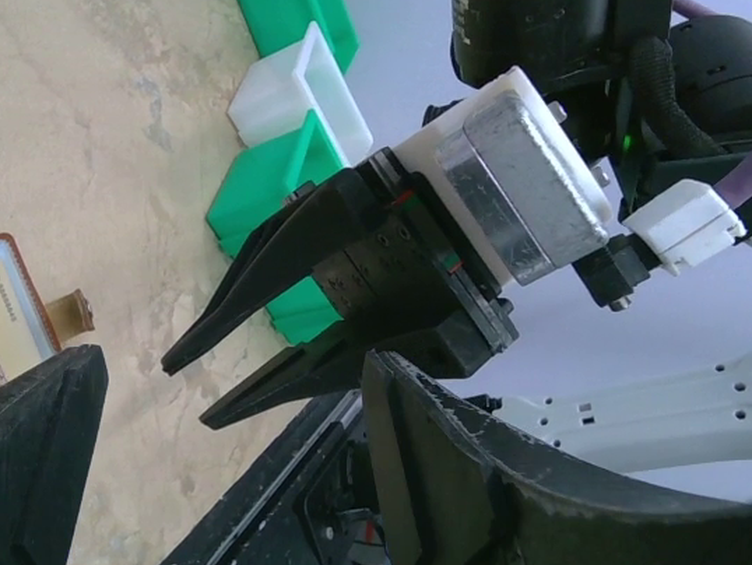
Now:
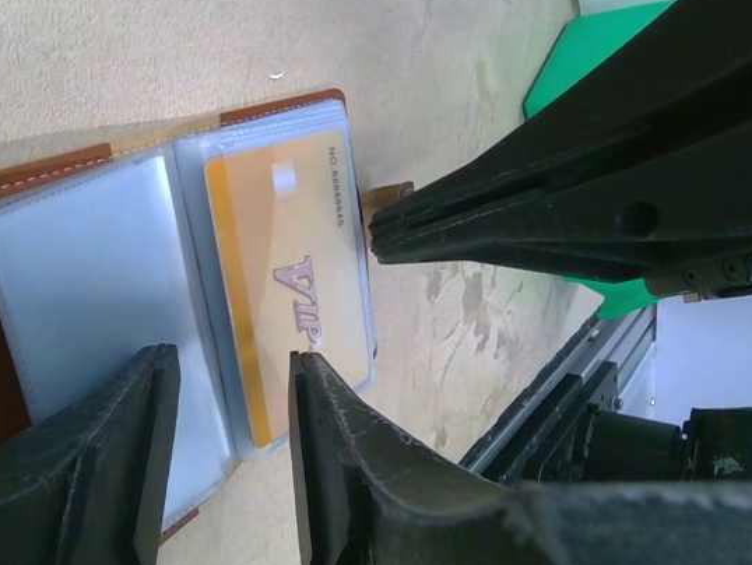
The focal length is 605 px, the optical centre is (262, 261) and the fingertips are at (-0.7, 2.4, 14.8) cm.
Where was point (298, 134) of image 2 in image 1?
out of view
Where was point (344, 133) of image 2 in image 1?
[6, 260]
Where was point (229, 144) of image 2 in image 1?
out of view
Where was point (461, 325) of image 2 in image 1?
[185, 390]
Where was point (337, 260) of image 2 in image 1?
[18, 346]
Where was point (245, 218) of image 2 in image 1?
out of view
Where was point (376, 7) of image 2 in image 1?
[39, 173]
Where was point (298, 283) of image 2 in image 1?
out of view
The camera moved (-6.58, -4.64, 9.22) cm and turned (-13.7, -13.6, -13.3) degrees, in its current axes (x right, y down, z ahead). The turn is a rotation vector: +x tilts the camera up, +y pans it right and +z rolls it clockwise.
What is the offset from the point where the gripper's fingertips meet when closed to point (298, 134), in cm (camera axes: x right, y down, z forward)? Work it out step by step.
In image 1: out of view, so can't triangulate
Estimated depth ≈ 17.6 cm
Right of the camera = (x - centre x) * depth / focal length = (298 - 262) * 17.6 / 605 = 1.0 cm
Down from the camera = (y - centre y) * depth / focal length = (134 - 261) * 17.6 / 605 = -3.7 cm
Offset = (right, down, depth) - fingertips = (1.0, -3.7, 17.6) - (-0.7, 2.4, 14.8) = (1.7, -6.1, 2.8) cm
If I closed now, would that point be between the fingertips? no
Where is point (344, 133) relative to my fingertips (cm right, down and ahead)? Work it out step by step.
In image 1: (6, 260)
Lens distortion: small
Without the rotation = (6, 260) rotated by (13.7, 13.6, 13.3) degrees = (179, 76)
Disparity in x = 179 - 344 = -165 px
Pixels from centre = 179 - 262 = -83 px
Depth = (focal length * move right - pixels from centre * move ahead) / disparity = (605 * (-6.58) - (-83) * 9.22) / (-165) = (-3980.9 - (-765.26)) / (-165) = -3215.64 / (-165) = 19.5 cm
Right of the camera = (x - centre x) * depth / focal length = (344 - 262) * 19.5 / 605 = 2.6 cm
Down from the camera = (y - centre y) * depth / focal length = (133 - 261) * 19.5 / 605 = -4.1 cm
Offset = (right, down, depth) - fingertips = (2.6, -4.1, 19.5) - (-0.7, 2.4, 14.8) = (3.3, -6.5, 4.7) cm
If I closed now, would that point be between the fingertips? no
